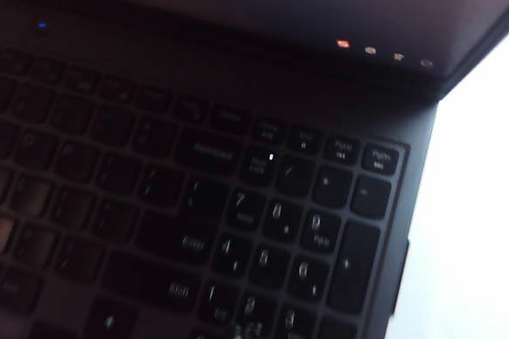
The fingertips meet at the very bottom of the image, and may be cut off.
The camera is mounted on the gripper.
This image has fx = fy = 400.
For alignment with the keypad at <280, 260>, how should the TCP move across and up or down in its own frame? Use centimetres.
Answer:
0.9 centimetres to the right and 3.0 centimetres down.
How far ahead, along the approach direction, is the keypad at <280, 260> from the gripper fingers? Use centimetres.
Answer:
About 5.2 centimetres.
